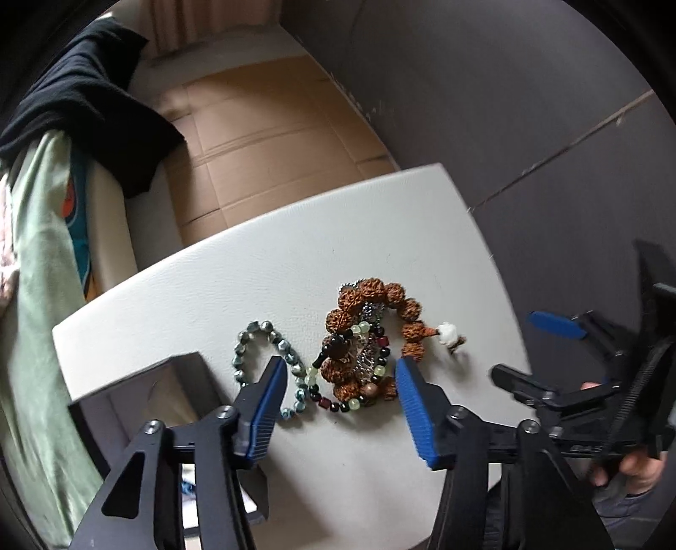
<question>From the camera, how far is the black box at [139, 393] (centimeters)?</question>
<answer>14.8 centimeters</answer>
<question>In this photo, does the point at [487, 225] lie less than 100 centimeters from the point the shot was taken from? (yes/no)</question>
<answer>Yes</answer>
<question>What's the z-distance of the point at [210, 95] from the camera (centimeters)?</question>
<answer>66.0 centimeters</answer>
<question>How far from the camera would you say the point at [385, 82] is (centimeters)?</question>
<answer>60.4 centimeters</answer>
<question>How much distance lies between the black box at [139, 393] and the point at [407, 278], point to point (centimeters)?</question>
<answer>24.4 centimeters</answer>
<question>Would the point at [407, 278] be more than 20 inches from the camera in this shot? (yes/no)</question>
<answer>No</answer>
